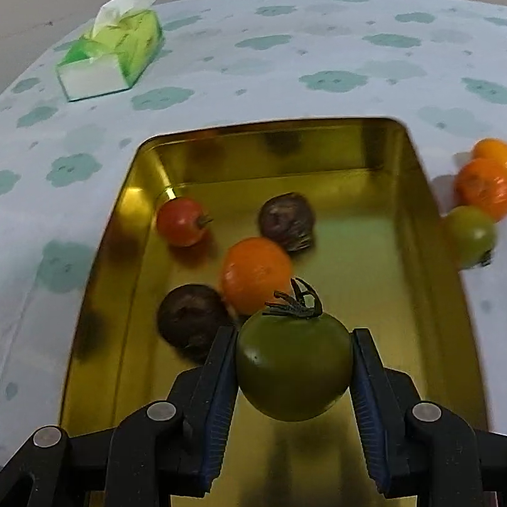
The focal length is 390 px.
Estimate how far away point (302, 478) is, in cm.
15.4
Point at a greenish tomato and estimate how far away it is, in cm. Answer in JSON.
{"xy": [295, 352], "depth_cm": 10.2}
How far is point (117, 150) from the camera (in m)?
0.317
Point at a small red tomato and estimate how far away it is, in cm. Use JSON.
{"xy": [183, 219], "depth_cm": 22.5}
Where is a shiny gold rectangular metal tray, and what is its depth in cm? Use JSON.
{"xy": [295, 499], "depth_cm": 14.8}
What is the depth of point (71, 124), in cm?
36.0
